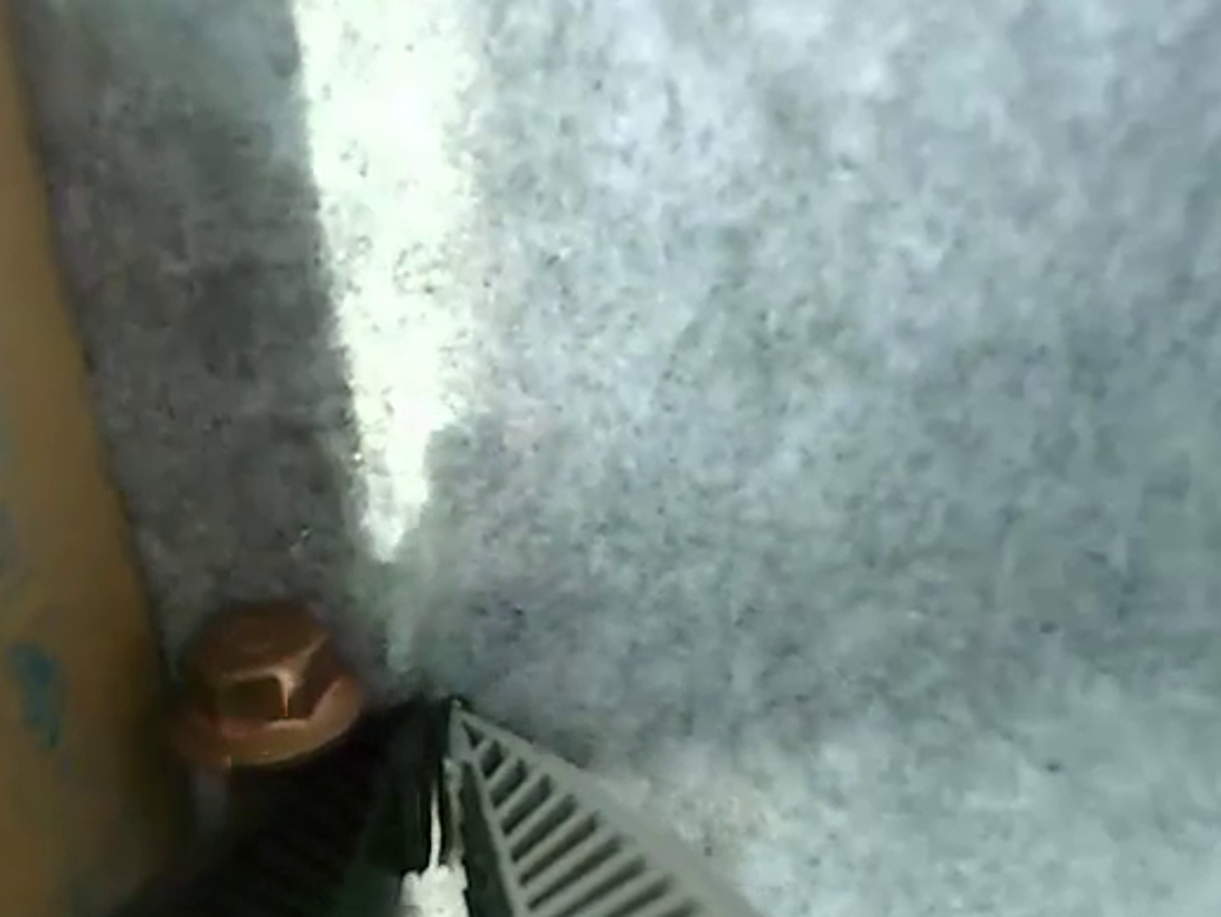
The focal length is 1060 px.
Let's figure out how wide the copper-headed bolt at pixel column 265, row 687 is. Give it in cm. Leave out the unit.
1.8
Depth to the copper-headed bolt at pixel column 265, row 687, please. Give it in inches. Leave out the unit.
3.9
